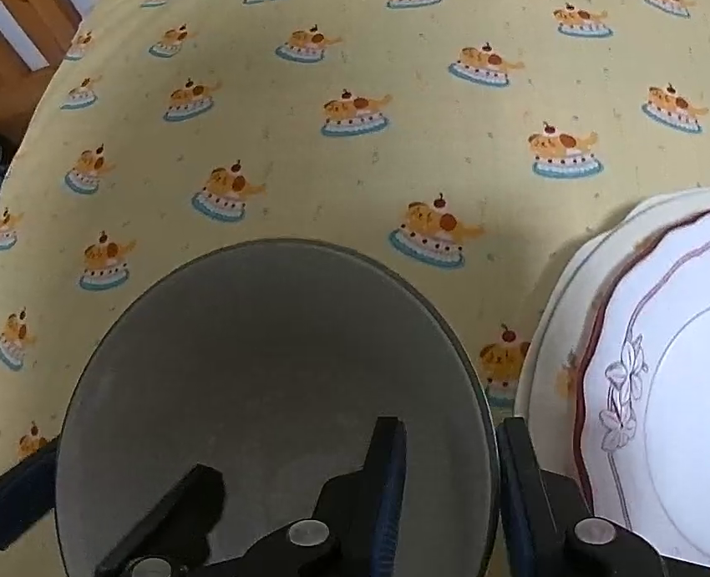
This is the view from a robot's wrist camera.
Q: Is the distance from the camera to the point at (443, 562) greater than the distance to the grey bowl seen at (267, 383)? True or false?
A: False
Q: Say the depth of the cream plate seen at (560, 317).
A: 7 inches
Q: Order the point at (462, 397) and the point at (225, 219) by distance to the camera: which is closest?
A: The point at (462, 397)
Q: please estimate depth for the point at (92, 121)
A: 13 inches
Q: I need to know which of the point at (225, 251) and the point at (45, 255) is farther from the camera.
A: The point at (45, 255)
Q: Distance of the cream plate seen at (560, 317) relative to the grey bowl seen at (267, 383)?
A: 4 inches
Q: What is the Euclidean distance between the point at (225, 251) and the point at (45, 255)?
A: 8 inches
